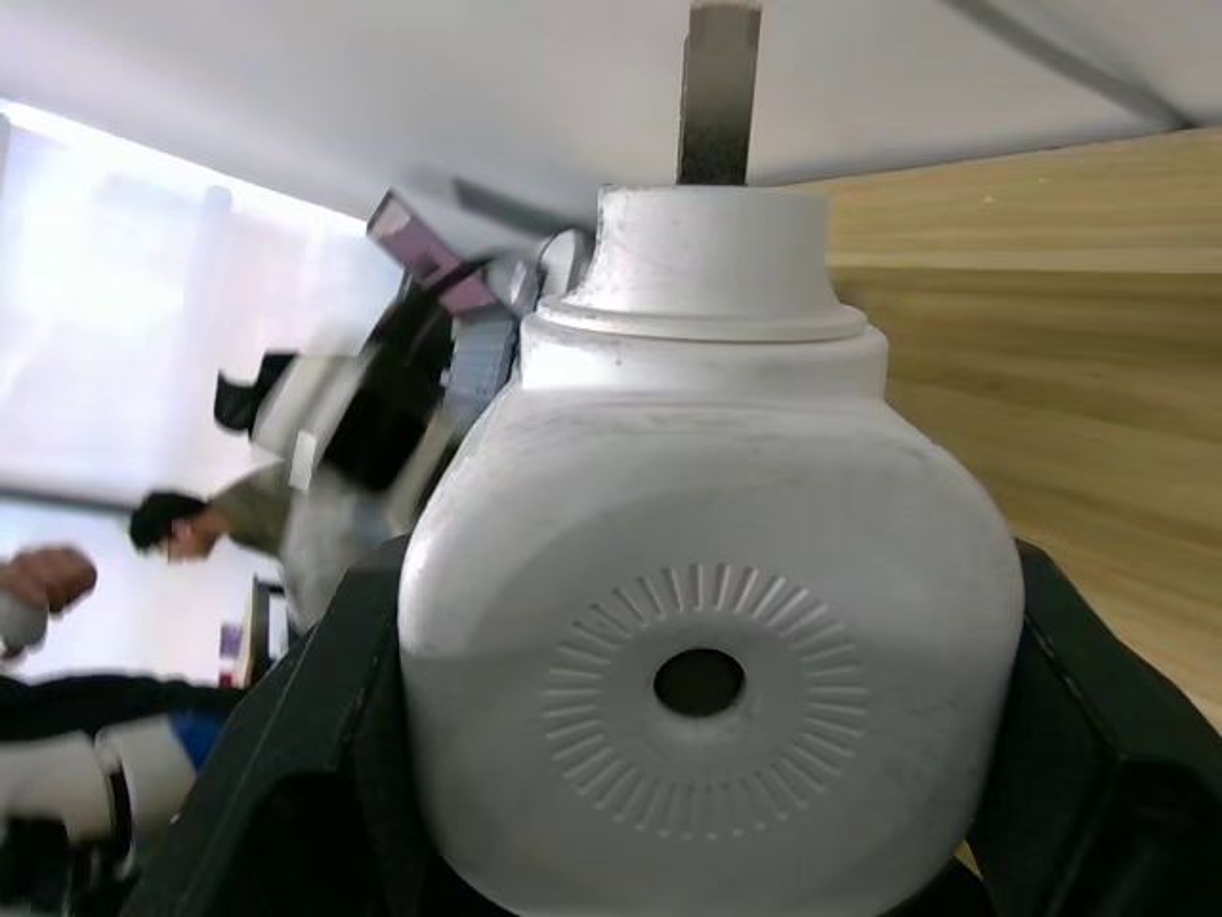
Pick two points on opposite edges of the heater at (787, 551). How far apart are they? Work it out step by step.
Real size: about 5.5 cm
Edges: (407, 551), (1014, 551)
Size in the image = 1014 - 407 = 607 px
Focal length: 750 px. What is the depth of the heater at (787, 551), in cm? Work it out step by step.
Distance from the camera = focal length * real size / size in the image = 750 * 5.5 / 607 = 6.8 cm
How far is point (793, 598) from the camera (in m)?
0.065
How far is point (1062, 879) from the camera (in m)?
0.062
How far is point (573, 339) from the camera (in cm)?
6.9
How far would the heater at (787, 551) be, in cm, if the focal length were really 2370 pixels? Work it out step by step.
Distance from the camera = focal length * real size / size in the image = 2370 * 5.5 / 607 = 21.5 cm
